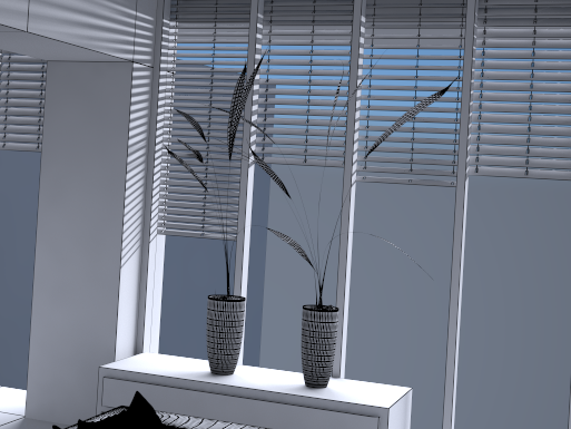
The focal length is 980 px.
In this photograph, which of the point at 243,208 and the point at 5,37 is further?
the point at 243,208

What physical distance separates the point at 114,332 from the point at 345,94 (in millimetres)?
1985

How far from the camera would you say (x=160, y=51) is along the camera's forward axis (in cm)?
606

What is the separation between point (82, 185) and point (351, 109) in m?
1.70

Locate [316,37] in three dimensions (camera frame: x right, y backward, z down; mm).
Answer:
(213, -6696, -1216)

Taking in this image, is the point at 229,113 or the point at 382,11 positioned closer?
the point at 229,113

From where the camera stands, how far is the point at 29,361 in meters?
6.08

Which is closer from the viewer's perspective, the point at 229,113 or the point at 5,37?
the point at 5,37

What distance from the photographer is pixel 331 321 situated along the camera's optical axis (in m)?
5.35

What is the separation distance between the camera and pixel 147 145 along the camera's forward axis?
20.0 feet

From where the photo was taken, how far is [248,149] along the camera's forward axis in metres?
5.88

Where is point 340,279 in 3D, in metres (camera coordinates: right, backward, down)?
(0.31, -5.71, 0.37)

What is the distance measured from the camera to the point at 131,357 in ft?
19.4

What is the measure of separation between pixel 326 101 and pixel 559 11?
141 cm

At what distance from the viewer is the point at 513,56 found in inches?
216

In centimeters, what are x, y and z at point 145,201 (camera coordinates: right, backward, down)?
(-88, -611, -9)

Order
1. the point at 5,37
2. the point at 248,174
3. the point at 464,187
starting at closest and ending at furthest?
the point at 5,37 < the point at 464,187 < the point at 248,174

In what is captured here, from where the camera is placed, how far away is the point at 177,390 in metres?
5.39

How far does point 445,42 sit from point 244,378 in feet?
8.83

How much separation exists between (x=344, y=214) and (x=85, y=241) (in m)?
1.59

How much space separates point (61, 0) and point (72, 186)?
1.33m

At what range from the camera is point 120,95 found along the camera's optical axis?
231 inches

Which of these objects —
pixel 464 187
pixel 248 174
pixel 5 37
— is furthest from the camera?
pixel 248 174
